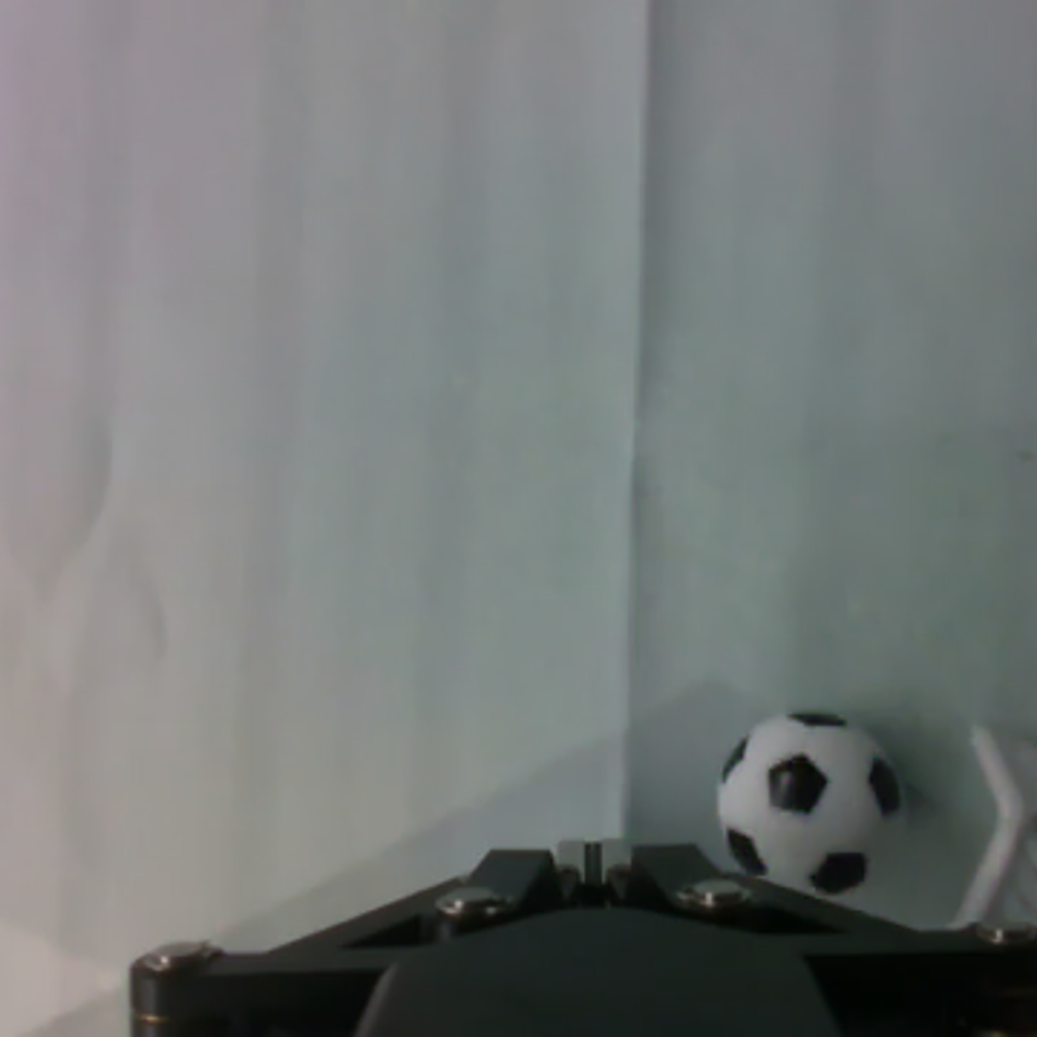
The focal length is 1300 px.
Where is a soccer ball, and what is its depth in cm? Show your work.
Location: (810, 796)
Opposite edges: (724, 774), (884, 823)
Apparent size = √((884 - 724)² + (823 - 774)²) = 167 px
True size ≈ 3.0 cm
Distance from the camera = focal length · true size / apparent size = 1300 · 3.0 / 167 = 23.4 cm
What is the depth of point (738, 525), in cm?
26.1
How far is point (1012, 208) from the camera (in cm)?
25.1
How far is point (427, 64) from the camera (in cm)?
26.8
